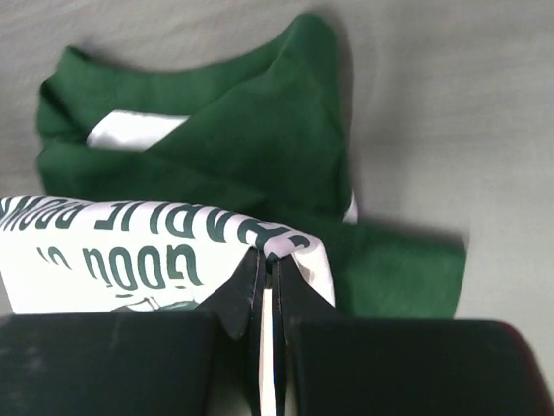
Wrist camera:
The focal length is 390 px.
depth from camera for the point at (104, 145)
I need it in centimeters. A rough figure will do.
That's 25 centimeters.
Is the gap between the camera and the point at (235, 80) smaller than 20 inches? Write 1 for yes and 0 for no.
1
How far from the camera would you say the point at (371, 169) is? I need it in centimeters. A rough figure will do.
The camera is 18 centimeters from the point at (371, 169).
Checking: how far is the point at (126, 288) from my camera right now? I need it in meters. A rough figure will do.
The depth is 0.18 meters.
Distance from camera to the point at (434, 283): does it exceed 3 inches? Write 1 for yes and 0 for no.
1
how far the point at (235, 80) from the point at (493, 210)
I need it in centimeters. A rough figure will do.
The distance is about 13 centimeters.
